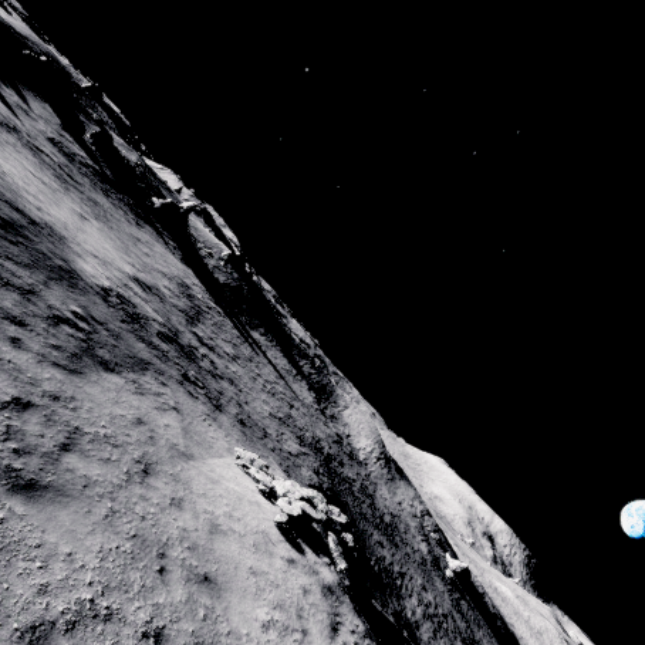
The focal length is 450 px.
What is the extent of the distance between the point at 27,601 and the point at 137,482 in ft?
13.4

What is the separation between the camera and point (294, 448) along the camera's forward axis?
35.9 meters

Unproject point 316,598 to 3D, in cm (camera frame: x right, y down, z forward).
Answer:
(-21, 724, 1216)

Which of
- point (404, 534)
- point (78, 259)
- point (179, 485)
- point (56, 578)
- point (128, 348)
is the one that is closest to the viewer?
point (56, 578)

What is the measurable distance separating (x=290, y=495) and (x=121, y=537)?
829cm

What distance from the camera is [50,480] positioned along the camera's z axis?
300 inches

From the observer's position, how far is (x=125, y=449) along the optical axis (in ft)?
33.9

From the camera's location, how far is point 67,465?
27.1ft

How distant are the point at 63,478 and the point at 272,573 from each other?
19.7 feet

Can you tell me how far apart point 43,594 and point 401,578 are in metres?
40.9

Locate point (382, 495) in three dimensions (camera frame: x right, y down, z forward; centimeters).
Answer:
(723, 2125, 5719)

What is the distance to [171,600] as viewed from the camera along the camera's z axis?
7.98 metres

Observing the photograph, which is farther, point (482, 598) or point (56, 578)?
point (482, 598)

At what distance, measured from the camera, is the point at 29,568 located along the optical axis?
6.06m

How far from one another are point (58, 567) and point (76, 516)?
3.70 ft

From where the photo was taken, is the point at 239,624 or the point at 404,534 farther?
the point at 404,534

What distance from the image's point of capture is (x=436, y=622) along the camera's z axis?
134 feet

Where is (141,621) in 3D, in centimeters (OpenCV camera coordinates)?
(-284, 464, 705)

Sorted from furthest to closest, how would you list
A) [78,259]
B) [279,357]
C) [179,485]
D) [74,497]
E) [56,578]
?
[279,357] > [78,259] > [179,485] > [74,497] > [56,578]

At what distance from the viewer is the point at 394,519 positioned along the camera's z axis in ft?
176

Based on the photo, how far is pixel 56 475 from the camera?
7.83 m

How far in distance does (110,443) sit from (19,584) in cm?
432
